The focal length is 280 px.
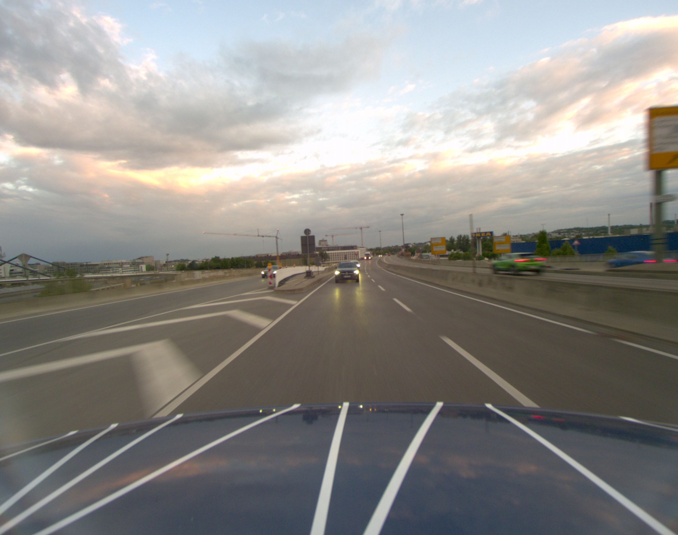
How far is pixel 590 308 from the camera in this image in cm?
652

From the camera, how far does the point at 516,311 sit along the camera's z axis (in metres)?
8.36

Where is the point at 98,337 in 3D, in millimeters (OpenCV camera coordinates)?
(-6124, 1765, 7278)

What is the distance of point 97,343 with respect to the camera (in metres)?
6.65

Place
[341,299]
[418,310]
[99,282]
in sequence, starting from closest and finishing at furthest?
1. [418,310]
2. [341,299]
3. [99,282]

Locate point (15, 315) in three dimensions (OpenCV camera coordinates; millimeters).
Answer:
(-11345, 1669, 10103)

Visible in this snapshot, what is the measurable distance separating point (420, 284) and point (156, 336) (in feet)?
54.4

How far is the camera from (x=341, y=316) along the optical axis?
360 inches

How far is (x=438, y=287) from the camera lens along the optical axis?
16.6 metres

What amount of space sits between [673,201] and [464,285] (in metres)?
10.9

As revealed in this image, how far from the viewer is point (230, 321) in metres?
8.63

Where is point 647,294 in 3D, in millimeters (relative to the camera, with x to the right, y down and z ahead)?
(11465, 991, 9978)

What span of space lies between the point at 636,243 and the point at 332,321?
74.9 metres

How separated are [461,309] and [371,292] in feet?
23.2

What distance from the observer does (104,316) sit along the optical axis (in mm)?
10525

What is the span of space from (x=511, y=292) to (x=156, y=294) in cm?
1871

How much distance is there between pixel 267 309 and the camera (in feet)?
34.7

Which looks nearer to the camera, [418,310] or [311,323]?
[311,323]

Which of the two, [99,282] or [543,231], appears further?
[543,231]

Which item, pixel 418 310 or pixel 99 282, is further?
pixel 99 282

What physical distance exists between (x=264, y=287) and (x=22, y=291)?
11.6 metres

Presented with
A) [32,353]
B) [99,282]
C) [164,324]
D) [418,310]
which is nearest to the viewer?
[32,353]

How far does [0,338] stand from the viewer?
754 cm
